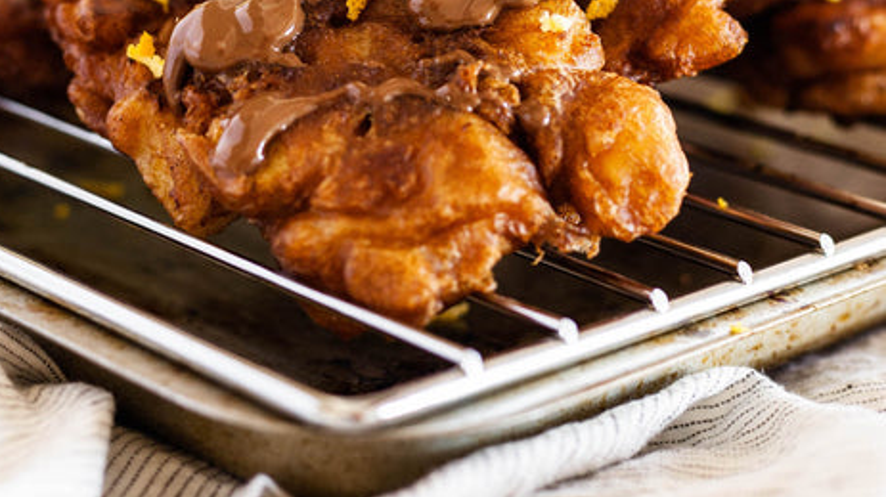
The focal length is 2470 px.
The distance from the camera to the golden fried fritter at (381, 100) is 0.423 metres.
